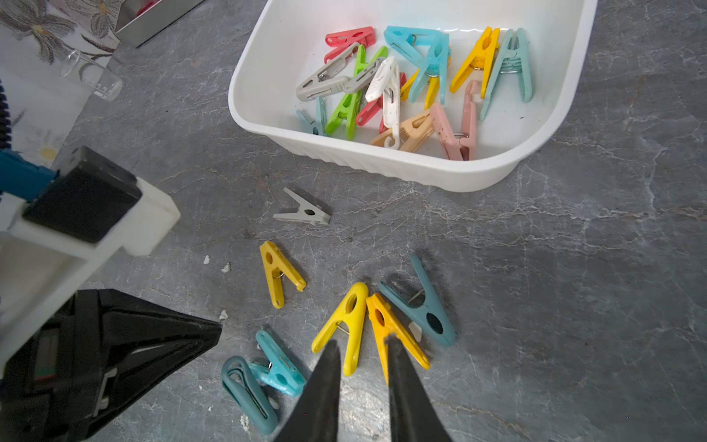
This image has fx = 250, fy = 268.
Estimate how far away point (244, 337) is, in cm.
22.3
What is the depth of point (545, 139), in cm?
11.9
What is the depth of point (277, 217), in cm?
23.0
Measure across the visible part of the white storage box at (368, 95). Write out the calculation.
True span ≈ 23.5 cm
Edges: (228, 95), (573, 95)
Span in pixels = 573 - 228 = 345 px
